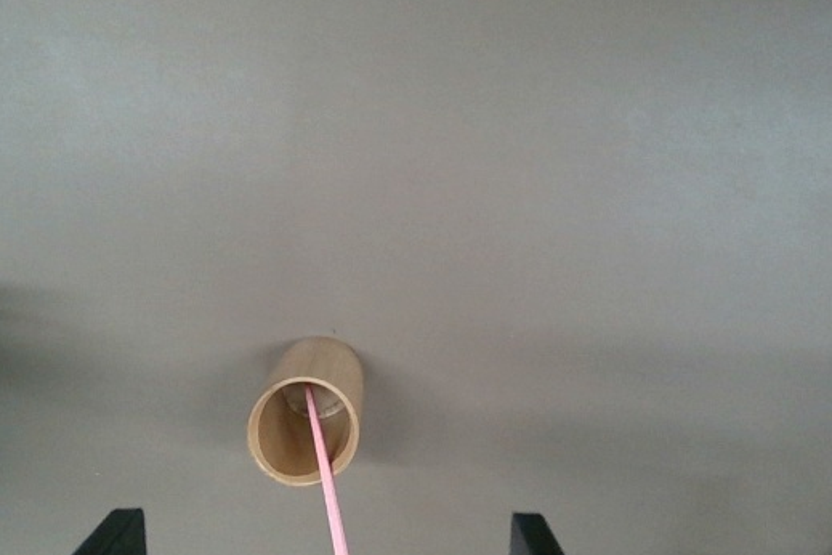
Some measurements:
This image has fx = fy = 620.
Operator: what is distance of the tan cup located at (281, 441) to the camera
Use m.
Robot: Roughly 0.477 m.
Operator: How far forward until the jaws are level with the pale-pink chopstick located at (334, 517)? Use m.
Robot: Roughly 0.219 m.
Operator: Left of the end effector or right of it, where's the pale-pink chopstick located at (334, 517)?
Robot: Left.
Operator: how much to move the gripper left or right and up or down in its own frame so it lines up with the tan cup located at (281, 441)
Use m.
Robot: Left 0.059 m, down 0.086 m.
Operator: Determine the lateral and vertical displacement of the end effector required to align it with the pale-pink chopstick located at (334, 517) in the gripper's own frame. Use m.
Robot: Left 0.014 m, down 0.105 m.
